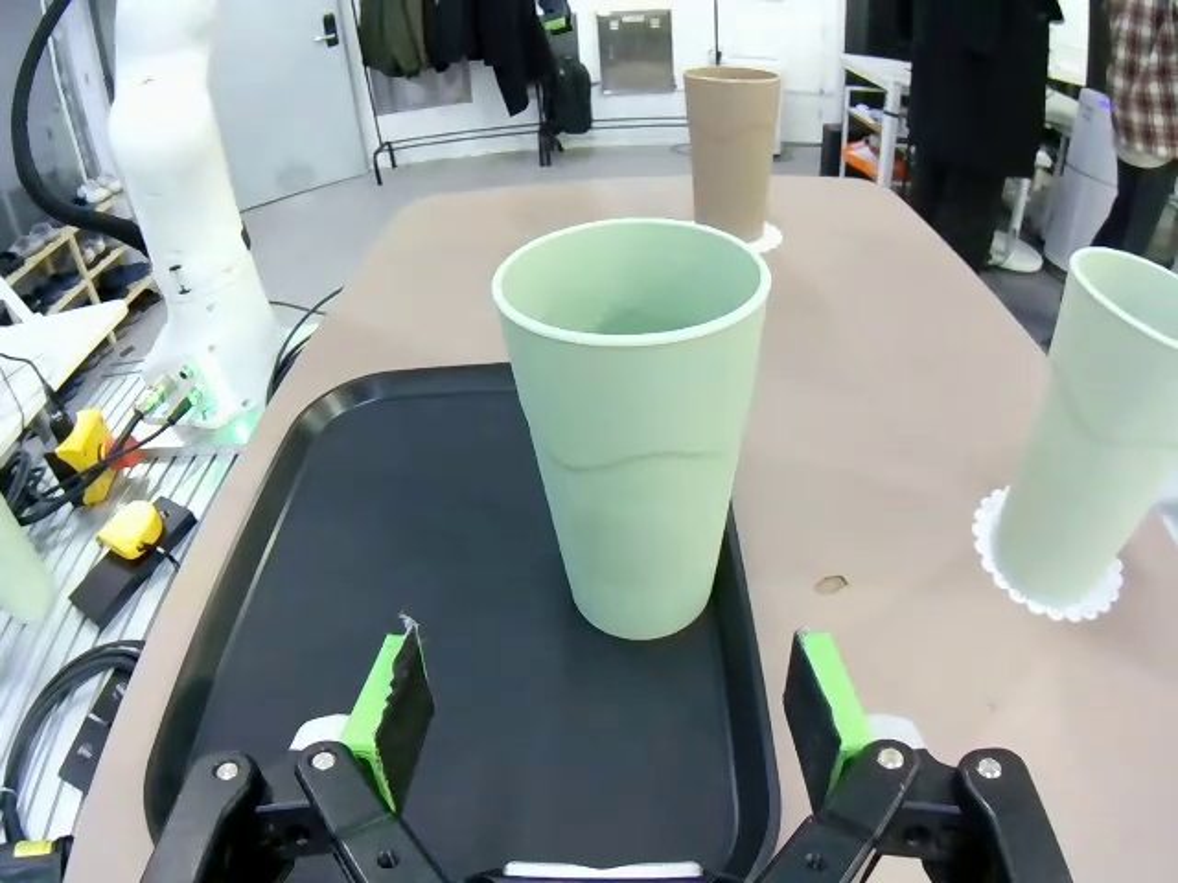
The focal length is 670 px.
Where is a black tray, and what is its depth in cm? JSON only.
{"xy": [426, 554], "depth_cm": 33.1}
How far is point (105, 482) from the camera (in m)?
0.602
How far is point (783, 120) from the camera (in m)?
3.482
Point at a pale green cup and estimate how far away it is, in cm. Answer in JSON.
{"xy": [635, 414], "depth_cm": 18.7}
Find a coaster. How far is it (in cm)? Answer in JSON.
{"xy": [1099, 593], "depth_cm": 27.3}
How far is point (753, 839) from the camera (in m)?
0.207
